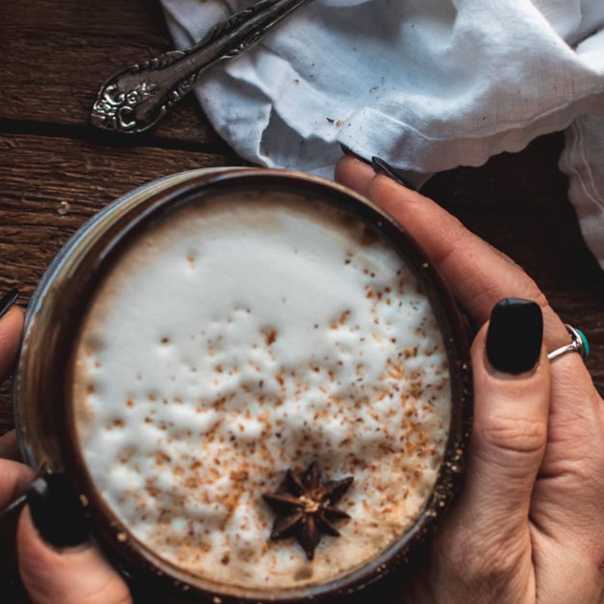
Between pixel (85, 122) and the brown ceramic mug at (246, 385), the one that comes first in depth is the brown ceramic mug at (246, 385).
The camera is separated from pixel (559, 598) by 18.8 in.
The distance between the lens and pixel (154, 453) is 16.9 in.
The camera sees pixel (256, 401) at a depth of 17.2 in.
